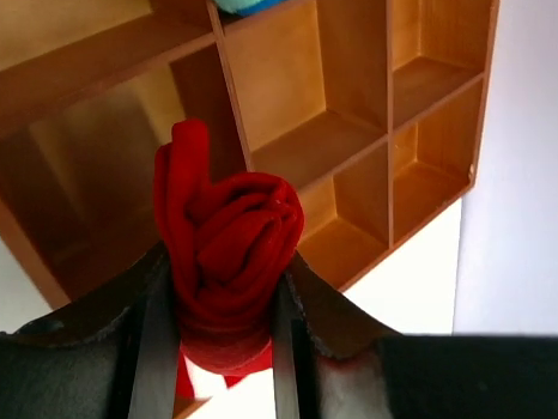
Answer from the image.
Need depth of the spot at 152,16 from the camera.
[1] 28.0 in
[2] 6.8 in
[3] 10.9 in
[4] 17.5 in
[2] 6.8 in
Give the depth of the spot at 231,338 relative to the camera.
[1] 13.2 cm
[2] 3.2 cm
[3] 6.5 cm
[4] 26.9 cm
[1] 13.2 cm
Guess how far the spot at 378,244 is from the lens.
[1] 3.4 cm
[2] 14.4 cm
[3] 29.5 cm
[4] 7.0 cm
[3] 29.5 cm
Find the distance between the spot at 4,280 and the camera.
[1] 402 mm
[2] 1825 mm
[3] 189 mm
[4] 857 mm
[3] 189 mm
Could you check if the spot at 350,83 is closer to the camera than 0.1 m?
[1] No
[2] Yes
[1] No
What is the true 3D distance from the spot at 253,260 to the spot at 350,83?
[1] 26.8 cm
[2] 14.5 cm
[2] 14.5 cm
